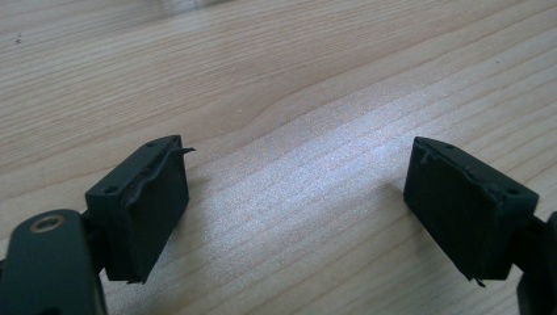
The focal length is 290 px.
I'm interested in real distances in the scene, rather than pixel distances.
- Please give distance of point [117, 12] from point [32, 20].
- About 40 millimeters
- Please tell me the depth of point [556, 197] as seen from the camera.
- About 106 millimeters
- What is the depth value of point [327, 167]?
- About 110 millimeters
- Which one's further back, point [117, 12] or point [9, 158]?
- Point [117, 12]
- In this picture, how far from the camera is point [32, 20]?
- About 139 millimeters
- camera to point [107, 74] distance pls
- About 126 millimeters
- For this image, determine the depth of point [315, 87].
- About 125 millimeters
